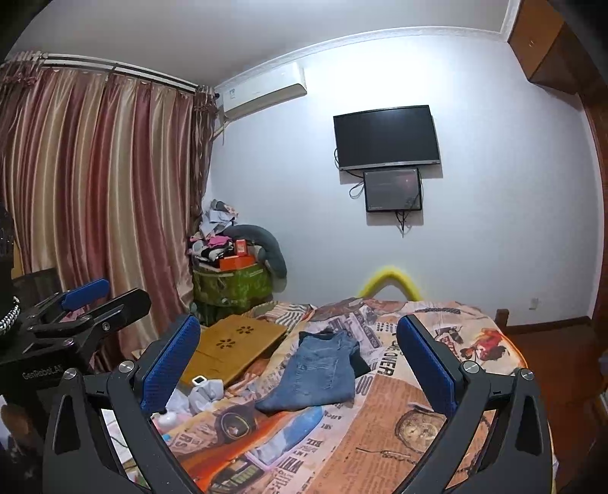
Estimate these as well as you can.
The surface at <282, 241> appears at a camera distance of 199.7 cm.
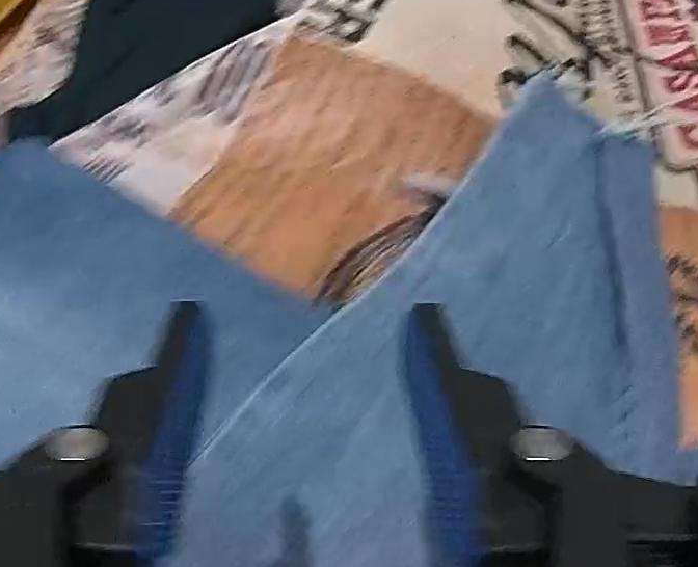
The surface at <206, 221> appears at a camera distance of 31.7 cm.
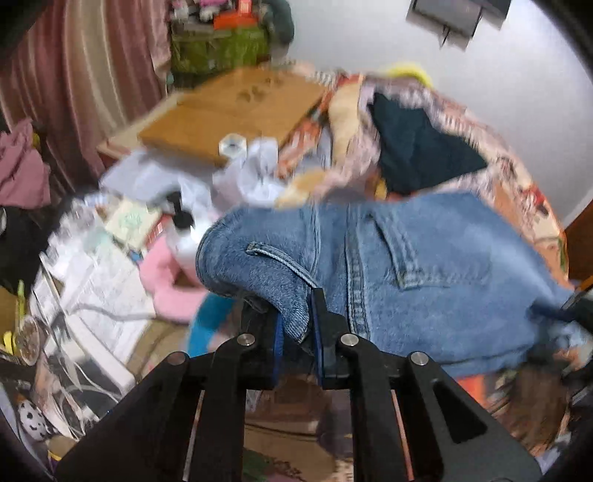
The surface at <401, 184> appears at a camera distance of 36.3 cm.
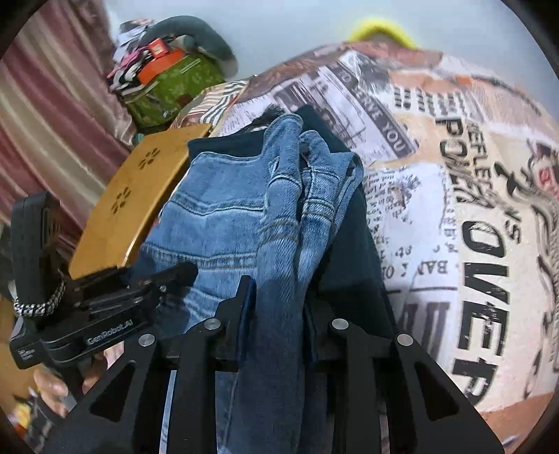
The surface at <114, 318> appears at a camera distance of 8.8 cm.
